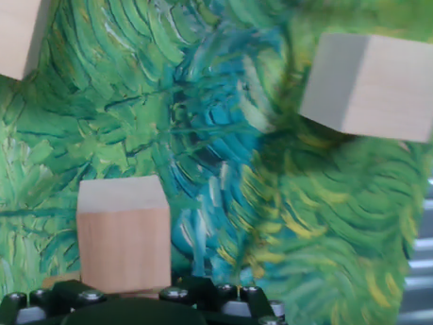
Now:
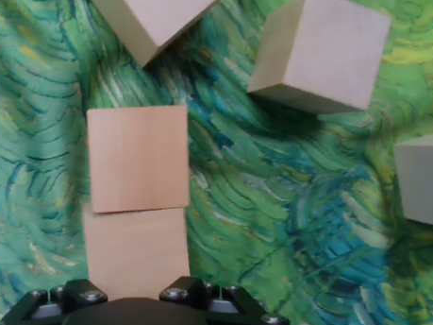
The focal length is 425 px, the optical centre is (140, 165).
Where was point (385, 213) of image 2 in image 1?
[279, 97]
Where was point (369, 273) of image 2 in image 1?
[236, 151]
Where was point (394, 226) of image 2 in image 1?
[283, 116]
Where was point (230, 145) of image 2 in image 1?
out of view
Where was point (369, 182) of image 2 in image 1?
[277, 56]
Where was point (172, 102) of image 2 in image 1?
out of view
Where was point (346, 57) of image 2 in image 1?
out of view
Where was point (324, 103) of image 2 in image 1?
out of view
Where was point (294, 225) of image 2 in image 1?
[184, 74]
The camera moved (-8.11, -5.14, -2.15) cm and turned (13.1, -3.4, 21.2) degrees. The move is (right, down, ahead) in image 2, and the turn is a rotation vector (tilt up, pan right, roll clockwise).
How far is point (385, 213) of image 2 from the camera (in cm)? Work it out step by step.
In image 1: (279, 97)
Lens distortion: small
Corrected for the turn = (279, 97) rotated by (-13.1, 3.4, -21.2) degrees = (287, 142)
Parallax in x = 287 - 385 = -98 px
Pixels from centre = 287 - 140 = 147 px
Depth = (focal length * move right - pixels from centre * move ahead) / parallax = (425 * (-8.11) - 147 * (-2.15)) / (-98) = (-3446.75 - (-316.05)) / (-98) = -3130.7 / (-98) = 31.9 cm
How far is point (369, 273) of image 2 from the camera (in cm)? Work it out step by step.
In image 1: (236, 151)
Lens distortion: small
Corrected for the turn = (236, 151) rotated by (-13.1, 3.4, -21.2) degrees = (270, 208)
Parallax in x = 270 - 369 = -99 px
Pixels from centre = 270 - 140 = 130 px
Depth = (focal length * move right - pixels from centre * move ahead) / parallax = (425 * (-8.11) - 130 * (-2.15)) / (-99) = (-3446.75 - (-279.5)) / (-99) = -3167.25 / (-99) = 32.0 cm
